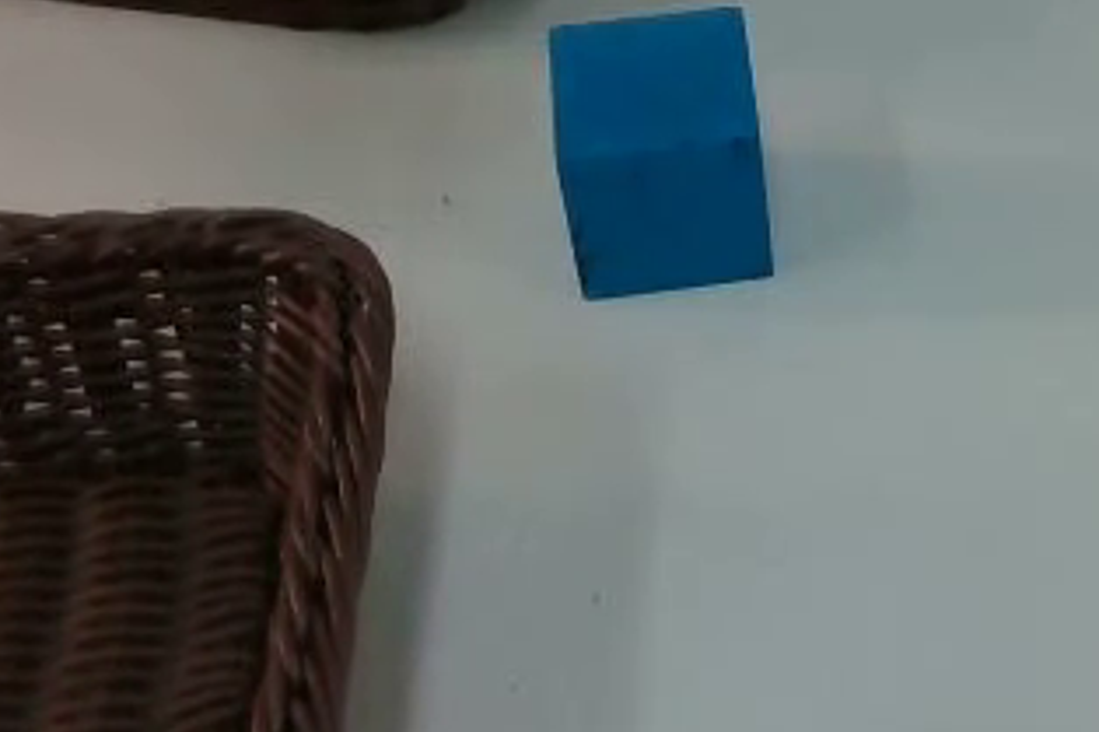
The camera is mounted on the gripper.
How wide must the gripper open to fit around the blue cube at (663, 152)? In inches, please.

roughly 1.9 in

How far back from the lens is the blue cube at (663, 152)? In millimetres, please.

That's 500 mm.

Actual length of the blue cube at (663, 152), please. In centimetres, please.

Roughly 6.8 cm.

